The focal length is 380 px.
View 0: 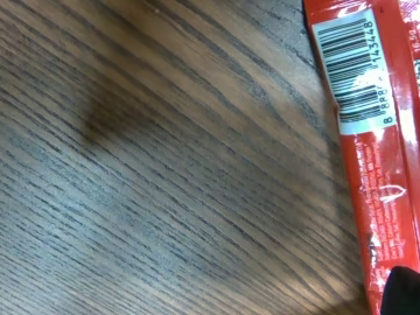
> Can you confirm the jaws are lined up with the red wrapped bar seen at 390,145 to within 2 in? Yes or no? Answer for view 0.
no
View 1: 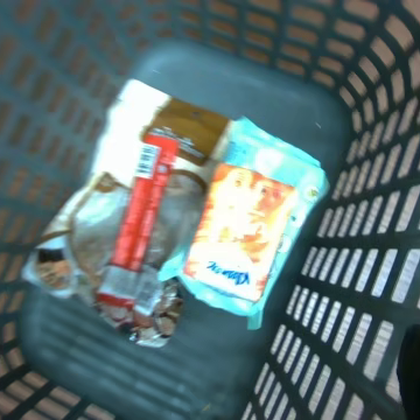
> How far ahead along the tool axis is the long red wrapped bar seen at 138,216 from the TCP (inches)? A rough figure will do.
9
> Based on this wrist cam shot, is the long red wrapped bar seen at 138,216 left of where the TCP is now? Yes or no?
yes
